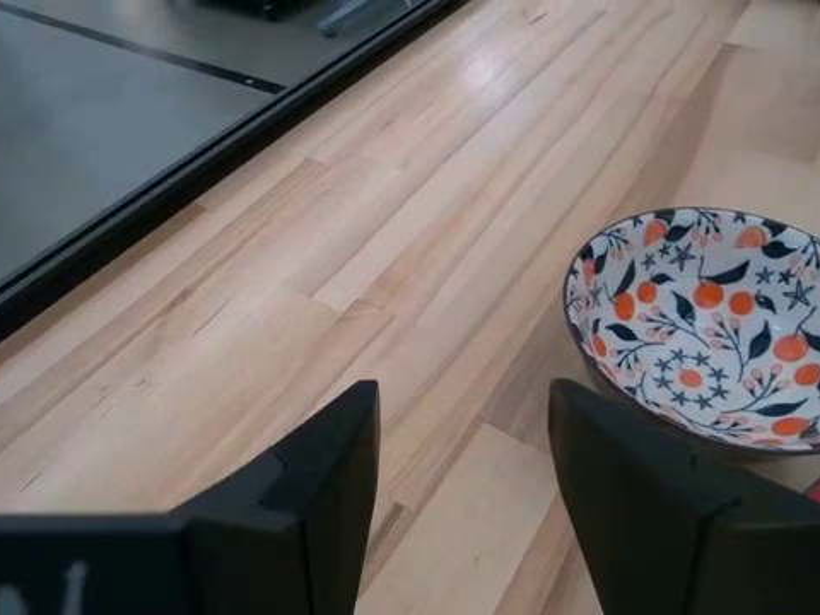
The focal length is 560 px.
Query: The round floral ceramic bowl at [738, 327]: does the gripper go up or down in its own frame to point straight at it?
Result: It's down.
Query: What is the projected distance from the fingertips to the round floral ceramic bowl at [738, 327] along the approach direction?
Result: 0.137 metres along the approach axis.
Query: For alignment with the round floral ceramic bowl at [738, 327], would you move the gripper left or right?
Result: I'm going with right.
